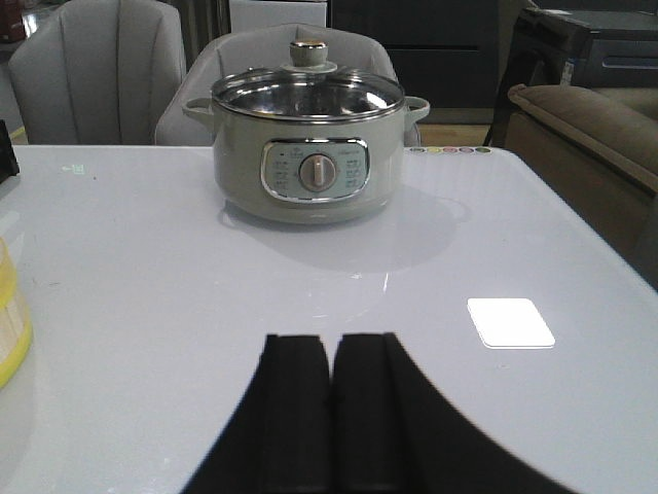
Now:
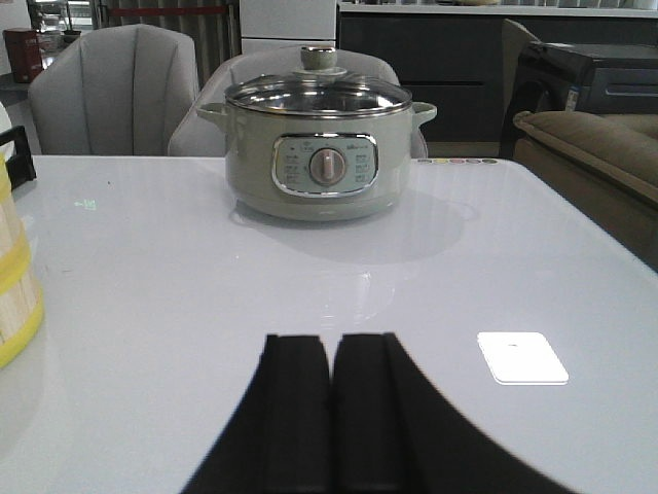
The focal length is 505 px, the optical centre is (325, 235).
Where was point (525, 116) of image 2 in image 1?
[520, 90]
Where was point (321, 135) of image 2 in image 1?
[311, 141]
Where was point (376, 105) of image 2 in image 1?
[368, 106]
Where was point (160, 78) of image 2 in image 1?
[145, 52]
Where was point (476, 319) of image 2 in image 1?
[466, 336]
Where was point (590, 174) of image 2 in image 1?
[583, 153]
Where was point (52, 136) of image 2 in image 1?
[35, 113]
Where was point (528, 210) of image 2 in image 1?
[521, 207]
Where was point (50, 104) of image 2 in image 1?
[32, 79]
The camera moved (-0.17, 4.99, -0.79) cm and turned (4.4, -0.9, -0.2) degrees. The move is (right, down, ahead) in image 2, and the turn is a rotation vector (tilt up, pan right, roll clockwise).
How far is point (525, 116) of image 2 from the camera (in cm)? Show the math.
Same point in image 1: (520, 90)
Lens distortion: small
With the camera's turn undone = (520, 90) rotated by (-4.4, 0.9, 0.2) degrees = (526, 131)
Disparity in y = 131 − 116 = 15 px
Pixels from centre = 131 − 235 = -104 px
Depth = (focal length × move down − pixels from centre × move ahead) / disparity = (505 × 4.99 − (-104) × (-0.79)) / 15 = (2519.95 − 82.16) / 15 = 2437.79 / 15 = 162.5 cm
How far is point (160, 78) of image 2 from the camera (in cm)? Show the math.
Same point in image 1: (145, 52)
Lens distortion: small
With the camera's turn undone = (145, 52) rotated by (-4.4, 0.9, 0.2) degrees = (159, 95)
Disparity in y = 95 − 78 = 17 px
Pixels from centre = 95 − 235 = -140 px
Depth = (focal length × move down − pixels from centre × move ahead) / disparity = (505 × 4.99 − (-140) × (-0.79)) / 17 = (2519.95 − 110.6) / 17 = 2409.35 / 17 = 141.7 cm
